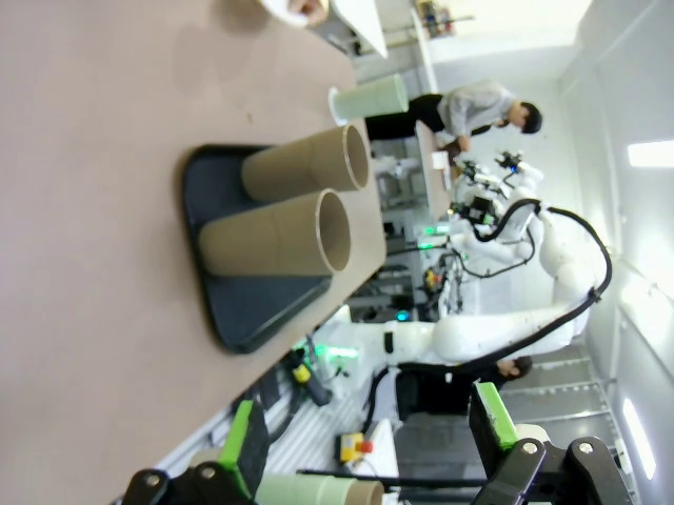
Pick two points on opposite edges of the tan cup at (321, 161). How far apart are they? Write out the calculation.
True size: about 16.9 cm
Endpoints: (242, 172), (366, 155)
Size in pixels = sqrt((366 - 242)^2 + (172 - 155)^2) = 125 px
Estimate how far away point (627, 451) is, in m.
2.721
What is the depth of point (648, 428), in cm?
253.7
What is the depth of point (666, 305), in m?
2.454
